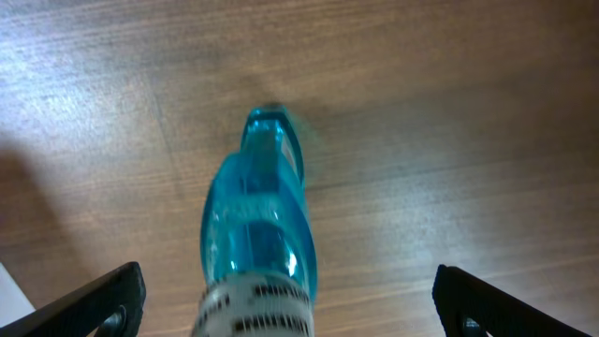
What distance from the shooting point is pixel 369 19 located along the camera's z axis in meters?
0.192

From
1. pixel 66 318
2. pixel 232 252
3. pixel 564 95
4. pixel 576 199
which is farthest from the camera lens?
pixel 576 199

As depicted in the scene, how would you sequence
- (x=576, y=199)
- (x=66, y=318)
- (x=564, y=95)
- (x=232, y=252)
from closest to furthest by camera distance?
(x=66, y=318), (x=232, y=252), (x=564, y=95), (x=576, y=199)

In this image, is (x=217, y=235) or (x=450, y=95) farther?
(x=450, y=95)

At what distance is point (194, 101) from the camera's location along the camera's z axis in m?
0.207

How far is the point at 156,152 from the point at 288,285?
17.5cm

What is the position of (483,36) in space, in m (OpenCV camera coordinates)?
(0.123, -0.086, 0.198)

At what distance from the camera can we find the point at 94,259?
0.250 meters

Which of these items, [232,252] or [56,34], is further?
[56,34]

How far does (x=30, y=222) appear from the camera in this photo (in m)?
0.235

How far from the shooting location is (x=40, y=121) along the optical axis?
0.208 metres

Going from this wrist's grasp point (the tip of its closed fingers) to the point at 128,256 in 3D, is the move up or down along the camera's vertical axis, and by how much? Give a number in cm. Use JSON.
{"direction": "down", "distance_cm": 3.8}

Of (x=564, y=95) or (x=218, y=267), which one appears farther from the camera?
(x=564, y=95)

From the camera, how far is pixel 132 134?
0.213 metres

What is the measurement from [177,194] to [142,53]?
0.331ft

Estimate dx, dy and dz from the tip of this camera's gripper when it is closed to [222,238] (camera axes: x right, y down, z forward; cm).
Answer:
(-2.2, -1.4, -0.5)

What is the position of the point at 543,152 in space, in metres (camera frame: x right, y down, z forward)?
(0.188, -0.012, 0.229)

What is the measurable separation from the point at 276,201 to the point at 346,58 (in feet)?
0.470

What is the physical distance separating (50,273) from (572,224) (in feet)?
1.451

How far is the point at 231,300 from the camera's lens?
7.4cm

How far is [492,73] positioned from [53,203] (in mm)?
335

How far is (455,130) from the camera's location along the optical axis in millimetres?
220

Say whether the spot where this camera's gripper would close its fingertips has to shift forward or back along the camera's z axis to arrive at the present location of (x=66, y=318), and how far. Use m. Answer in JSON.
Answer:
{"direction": "back", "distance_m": 0.032}

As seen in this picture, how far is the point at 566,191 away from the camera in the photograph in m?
0.242

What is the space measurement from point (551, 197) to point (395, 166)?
0.444 ft

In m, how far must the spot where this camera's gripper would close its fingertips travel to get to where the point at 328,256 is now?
0.168

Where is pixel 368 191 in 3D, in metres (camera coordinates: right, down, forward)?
(0.056, 0.018, 0.235)
